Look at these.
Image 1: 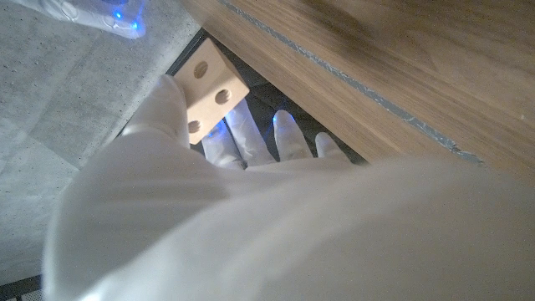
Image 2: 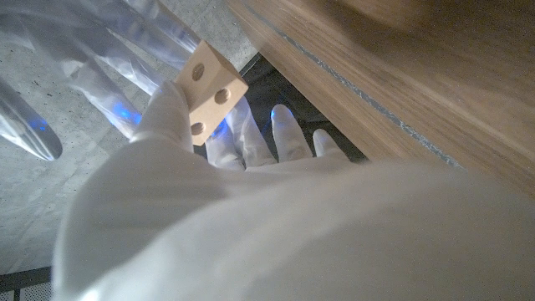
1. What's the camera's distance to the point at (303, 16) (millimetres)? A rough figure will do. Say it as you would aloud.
two hundred forty-nine millimetres
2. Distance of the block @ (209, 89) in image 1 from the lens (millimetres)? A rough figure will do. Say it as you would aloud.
one hundred twelve millimetres
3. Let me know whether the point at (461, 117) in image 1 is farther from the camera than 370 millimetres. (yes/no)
no
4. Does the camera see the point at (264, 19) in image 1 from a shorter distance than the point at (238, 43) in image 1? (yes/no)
yes
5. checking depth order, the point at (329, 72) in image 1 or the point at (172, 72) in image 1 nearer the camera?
the point at (329, 72) in image 1
